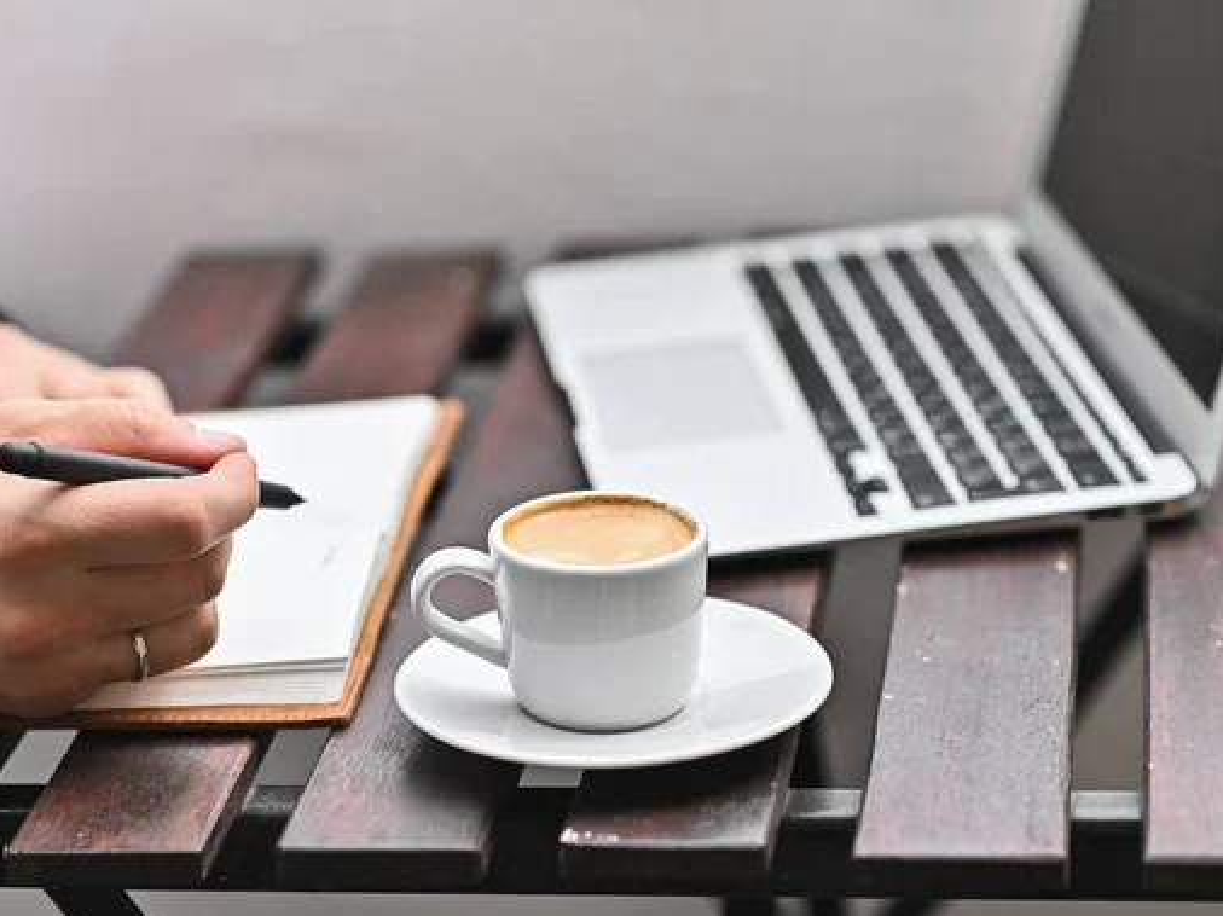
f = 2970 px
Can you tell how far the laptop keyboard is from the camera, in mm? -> 1091
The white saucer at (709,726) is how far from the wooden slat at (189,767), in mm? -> 156
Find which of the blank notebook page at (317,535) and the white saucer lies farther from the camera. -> blank notebook page
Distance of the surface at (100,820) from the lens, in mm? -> 858
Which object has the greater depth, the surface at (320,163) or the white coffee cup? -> surface at (320,163)
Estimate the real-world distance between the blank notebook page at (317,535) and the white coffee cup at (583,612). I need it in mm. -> 183
